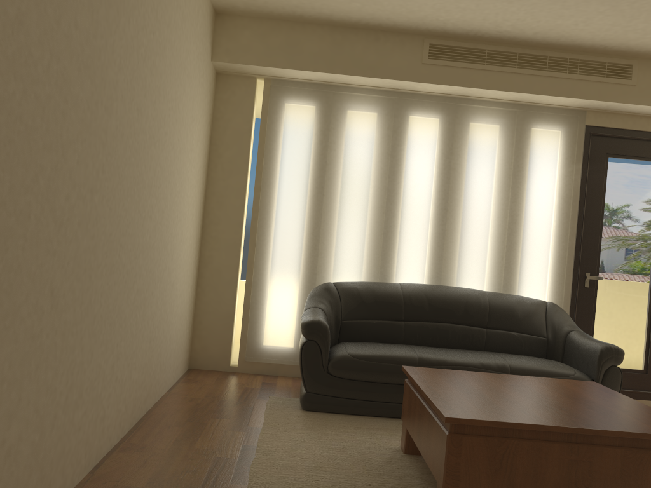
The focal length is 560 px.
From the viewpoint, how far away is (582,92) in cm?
476

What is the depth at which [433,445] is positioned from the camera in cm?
257

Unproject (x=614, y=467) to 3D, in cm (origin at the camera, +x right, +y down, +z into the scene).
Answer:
(123, 95, 240)

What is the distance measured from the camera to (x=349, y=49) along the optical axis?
469 cm

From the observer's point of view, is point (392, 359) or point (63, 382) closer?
point (63, 382)

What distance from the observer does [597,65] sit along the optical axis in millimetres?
4856

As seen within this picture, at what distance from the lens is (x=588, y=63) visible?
4.85 metres

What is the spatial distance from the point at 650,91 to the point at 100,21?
4.46 m

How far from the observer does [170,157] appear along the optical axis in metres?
3.59

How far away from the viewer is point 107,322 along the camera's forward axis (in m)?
2.69

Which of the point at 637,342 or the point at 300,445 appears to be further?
the point at 637,342

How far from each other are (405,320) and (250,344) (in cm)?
138

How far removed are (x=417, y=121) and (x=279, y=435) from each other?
296 centimetres

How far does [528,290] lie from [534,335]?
563mm

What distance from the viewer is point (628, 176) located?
5137 millimetres

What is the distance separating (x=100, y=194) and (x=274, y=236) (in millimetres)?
2545

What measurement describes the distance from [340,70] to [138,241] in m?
2.44

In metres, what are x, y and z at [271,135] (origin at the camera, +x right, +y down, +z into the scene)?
(-0.48, -0.95, 4.94)

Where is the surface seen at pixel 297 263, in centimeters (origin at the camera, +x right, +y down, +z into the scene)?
(-25, 17, 494)

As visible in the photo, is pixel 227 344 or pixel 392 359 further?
pixel 227 344

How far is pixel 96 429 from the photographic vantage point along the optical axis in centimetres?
268

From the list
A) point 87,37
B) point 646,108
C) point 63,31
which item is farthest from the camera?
point 646,108

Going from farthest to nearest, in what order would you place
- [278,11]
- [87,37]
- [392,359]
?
[278,11] → [392,359] → [87,37]
